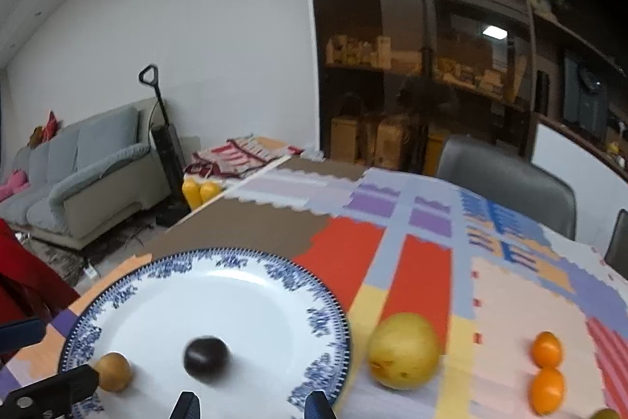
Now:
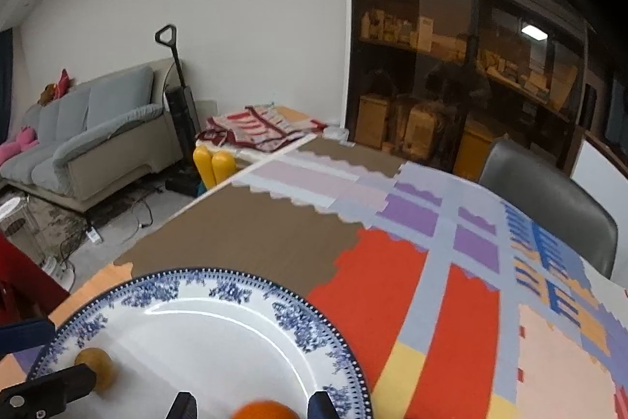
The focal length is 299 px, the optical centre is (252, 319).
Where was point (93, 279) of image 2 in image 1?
[118, 268]
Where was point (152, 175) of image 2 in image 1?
[143, 212]
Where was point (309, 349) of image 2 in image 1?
[294, 288]
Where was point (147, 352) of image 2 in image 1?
[171, 305]
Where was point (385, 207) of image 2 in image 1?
[350, 201]
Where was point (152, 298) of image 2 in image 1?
[172, 271]
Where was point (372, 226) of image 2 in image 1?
[339, 215]
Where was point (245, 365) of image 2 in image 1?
[248, 304]
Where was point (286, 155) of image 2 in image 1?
[266, 173]
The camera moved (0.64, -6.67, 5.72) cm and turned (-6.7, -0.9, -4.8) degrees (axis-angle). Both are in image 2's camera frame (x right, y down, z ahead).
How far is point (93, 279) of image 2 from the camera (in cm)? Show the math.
Same point in image 1: (118, 268)
Lens distortion: too large to triangulate
Depth ≈ 23.0 cm
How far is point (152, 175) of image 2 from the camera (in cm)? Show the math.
Same point in image 1: (143, 212)
Lens distortion: too large to triangulate
Depth ≈ 187.1 cm
